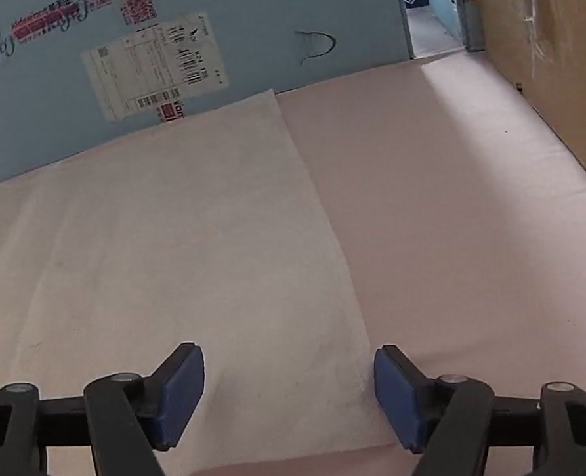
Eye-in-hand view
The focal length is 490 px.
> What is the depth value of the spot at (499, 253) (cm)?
Maybe 19.6 cm.
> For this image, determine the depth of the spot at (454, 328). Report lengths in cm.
It's about 17.2 cm away.
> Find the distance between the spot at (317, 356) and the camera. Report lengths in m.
Looks like 0.179 m.
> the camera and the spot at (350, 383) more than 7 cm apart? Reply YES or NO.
YES
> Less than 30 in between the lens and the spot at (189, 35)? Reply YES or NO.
YES
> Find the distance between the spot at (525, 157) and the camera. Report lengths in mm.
Its depth is about 247 mm.
